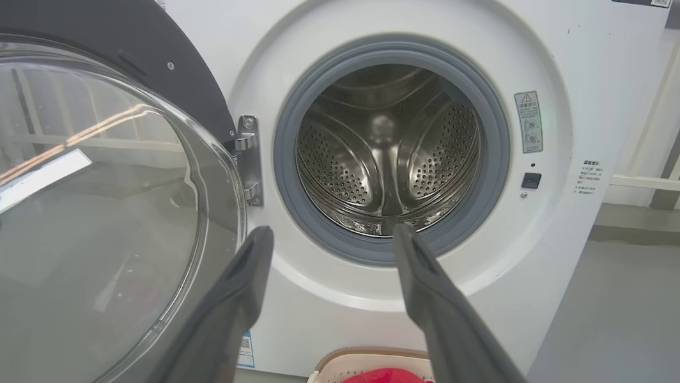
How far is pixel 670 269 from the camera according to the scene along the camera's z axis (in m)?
1.07

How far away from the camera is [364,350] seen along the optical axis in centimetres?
52.5

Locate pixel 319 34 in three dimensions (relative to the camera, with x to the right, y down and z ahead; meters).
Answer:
(-0.025, -0.190, 0.382)

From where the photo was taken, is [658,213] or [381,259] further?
[658,213]

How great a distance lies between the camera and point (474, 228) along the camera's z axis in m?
0.47

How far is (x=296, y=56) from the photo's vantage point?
39.8 centimetres

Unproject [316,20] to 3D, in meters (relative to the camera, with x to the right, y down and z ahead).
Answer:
(-0.028, -0.204, 0.376)

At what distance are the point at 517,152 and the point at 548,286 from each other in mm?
200

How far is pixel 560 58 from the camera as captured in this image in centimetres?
36.2

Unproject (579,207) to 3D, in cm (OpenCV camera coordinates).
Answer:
(32.2, 2.1, 41.4)

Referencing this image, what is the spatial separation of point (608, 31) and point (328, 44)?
1.049ft

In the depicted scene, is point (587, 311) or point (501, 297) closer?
point (501, 297)

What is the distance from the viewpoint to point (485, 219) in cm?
46.1

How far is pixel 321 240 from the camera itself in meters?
0.50

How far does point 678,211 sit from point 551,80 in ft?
4.50

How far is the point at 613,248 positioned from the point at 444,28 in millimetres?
1221

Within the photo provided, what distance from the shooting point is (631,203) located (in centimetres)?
116.9

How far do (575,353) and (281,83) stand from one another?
2.963ft

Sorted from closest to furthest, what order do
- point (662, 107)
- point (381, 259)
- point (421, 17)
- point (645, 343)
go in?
1. point (421, 17)
2. point (381, 259)
3. point (645, 343)
4. point (662, 107)

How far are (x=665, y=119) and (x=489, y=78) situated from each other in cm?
121.6

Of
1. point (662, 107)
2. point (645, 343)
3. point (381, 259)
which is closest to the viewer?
point (381, 259)

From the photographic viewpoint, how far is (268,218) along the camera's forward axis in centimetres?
49.8

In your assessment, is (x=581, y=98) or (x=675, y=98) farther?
(x=675, y=98)
